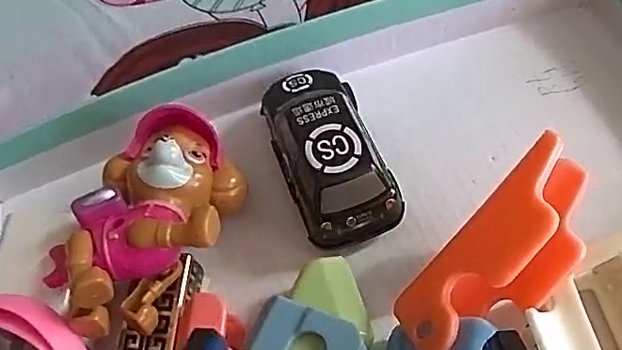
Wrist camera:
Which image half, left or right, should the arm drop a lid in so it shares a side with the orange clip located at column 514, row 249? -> right
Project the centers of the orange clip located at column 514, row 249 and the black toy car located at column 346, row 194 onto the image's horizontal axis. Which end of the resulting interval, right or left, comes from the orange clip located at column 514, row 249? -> right
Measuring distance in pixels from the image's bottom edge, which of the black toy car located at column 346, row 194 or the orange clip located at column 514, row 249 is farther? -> the black toy car
